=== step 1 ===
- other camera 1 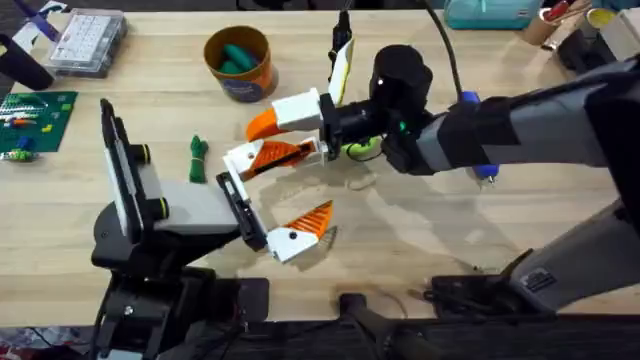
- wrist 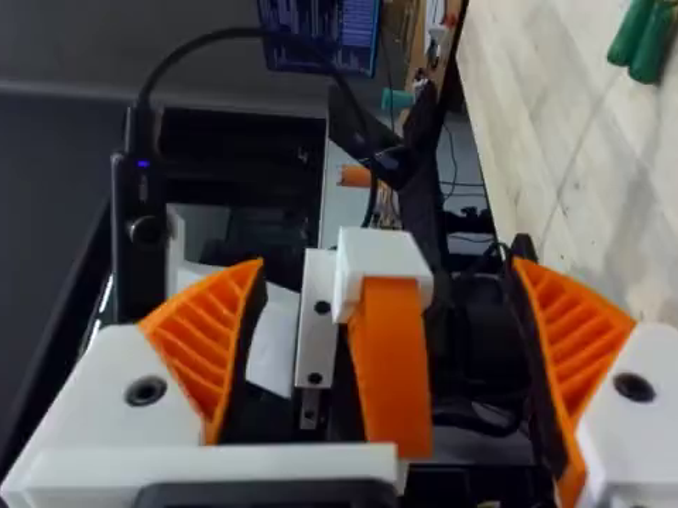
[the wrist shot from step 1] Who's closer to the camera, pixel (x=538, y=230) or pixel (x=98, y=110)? pixel (x=538, y=230)
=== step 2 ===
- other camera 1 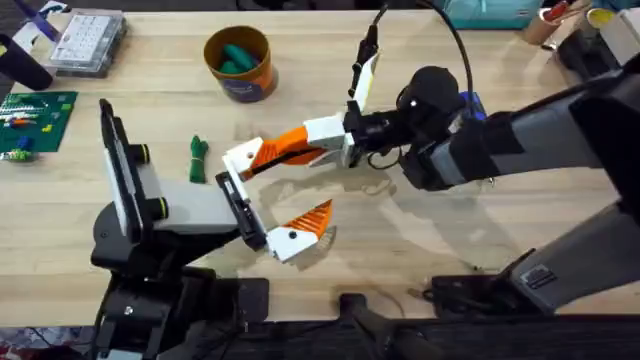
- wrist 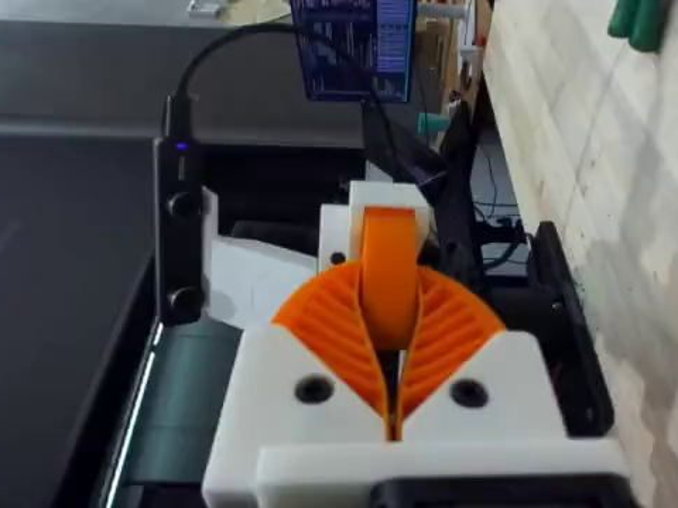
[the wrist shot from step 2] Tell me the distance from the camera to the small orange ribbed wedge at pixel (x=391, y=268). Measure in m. approximately 0.16m
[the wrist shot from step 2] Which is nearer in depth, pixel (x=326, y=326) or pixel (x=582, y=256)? pixel (x=326, y=326)
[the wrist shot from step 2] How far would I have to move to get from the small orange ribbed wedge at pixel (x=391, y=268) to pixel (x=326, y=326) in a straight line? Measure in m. approximately 0.03m
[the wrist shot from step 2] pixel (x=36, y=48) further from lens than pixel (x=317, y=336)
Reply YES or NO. YES
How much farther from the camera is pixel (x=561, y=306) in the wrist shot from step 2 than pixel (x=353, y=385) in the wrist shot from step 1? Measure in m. 0.15m
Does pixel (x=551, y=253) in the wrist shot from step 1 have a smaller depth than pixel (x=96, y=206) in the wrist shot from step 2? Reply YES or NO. YES
